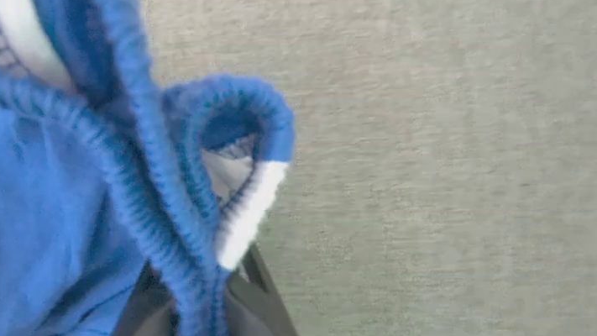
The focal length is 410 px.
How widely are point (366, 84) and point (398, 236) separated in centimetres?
5.7

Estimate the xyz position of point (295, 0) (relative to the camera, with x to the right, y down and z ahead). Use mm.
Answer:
(-2, -68, 172)

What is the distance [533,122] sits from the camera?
0.167 m

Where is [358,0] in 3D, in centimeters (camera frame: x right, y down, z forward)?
(2.3, -6.6, 17.4)

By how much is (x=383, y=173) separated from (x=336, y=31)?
0.192 feet

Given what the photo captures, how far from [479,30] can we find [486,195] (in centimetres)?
6.3

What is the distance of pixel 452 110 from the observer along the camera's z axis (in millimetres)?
166

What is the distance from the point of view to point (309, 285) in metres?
0.154

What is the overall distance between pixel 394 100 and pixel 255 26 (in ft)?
0.200

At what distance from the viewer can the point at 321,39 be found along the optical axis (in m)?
0.169

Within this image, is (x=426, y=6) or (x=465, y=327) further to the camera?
(x=426, y=6)

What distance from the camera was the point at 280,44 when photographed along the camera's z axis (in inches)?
6.60

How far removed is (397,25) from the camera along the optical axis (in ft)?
0.564

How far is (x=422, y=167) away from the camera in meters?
0.162

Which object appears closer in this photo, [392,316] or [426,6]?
[392,316]

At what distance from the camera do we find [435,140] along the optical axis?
164mm

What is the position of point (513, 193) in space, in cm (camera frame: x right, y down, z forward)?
(7.3, 0.9, 16.2)

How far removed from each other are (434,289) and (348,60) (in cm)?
8.9

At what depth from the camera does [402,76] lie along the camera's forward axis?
0.550 feet

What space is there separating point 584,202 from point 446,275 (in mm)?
53
